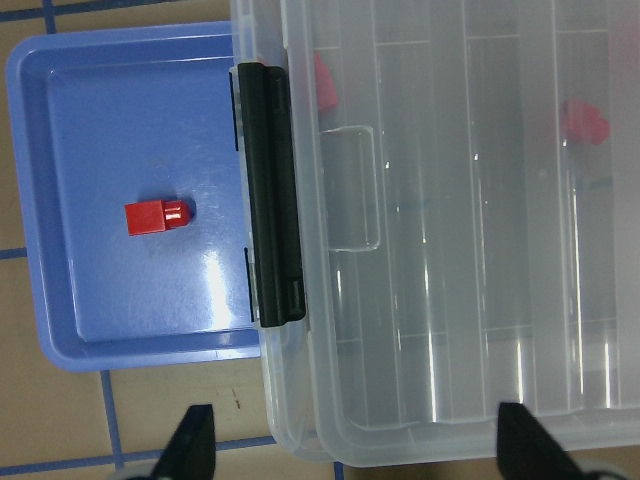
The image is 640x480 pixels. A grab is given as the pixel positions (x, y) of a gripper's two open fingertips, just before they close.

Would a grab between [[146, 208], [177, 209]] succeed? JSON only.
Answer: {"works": false, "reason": "too_narrow"}

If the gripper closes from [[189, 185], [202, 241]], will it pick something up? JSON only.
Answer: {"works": false, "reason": "slips"}

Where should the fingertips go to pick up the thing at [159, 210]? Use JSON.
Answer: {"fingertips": [[159, 191], [164, 242]]}

